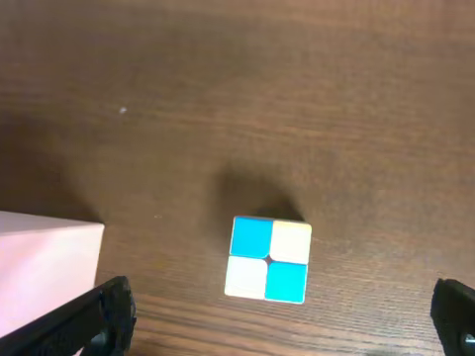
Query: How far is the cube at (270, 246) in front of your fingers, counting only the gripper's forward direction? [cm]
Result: Roughly 9.4cm.
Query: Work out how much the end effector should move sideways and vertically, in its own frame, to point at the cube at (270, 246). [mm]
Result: It's 10mm left and 53mm down.
